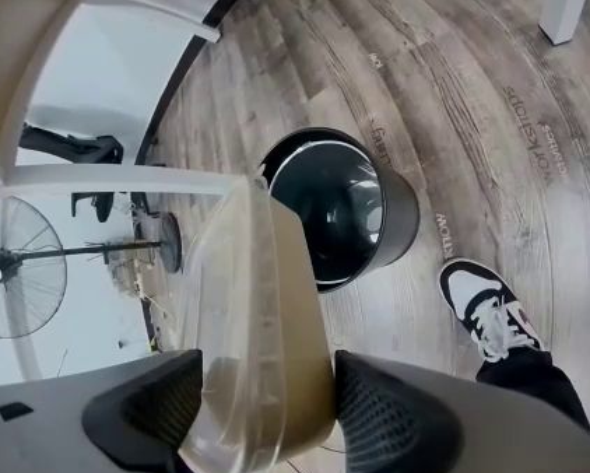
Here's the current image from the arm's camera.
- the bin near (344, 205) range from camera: 55 cm.
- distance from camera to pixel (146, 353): 200 cm.
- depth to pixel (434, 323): 44 cm.
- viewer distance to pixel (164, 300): 171 cm.
